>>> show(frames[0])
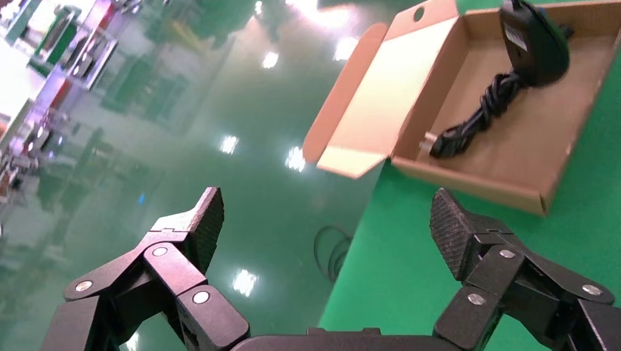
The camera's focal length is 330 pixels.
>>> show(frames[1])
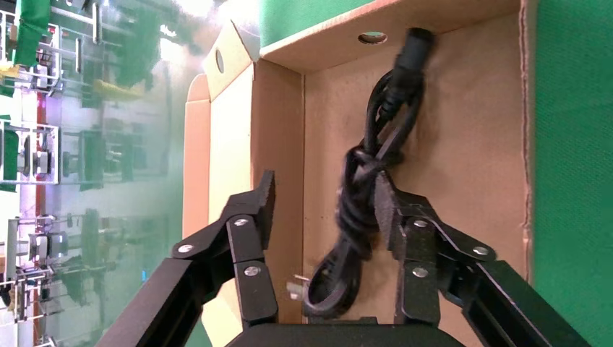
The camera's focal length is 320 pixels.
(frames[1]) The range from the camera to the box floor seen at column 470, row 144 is 18.6 centimetres.
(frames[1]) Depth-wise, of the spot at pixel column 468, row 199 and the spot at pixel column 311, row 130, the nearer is the spot at pixel column 468, row 199.
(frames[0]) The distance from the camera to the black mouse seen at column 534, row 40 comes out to 31.2 centimetres.
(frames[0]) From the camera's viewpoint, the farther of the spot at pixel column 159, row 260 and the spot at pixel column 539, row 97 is the spot at pixel column 539, row 97.
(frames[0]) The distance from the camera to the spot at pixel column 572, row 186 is 34.8 centimetres.
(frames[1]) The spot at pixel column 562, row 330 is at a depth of 7.9 centimetres.
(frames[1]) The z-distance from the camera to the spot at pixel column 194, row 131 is 41.9 centimetres.
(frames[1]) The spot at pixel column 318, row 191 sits 26.9 centimetres from the camera.
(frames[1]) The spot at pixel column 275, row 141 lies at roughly 26.3 centimetres from the camera.
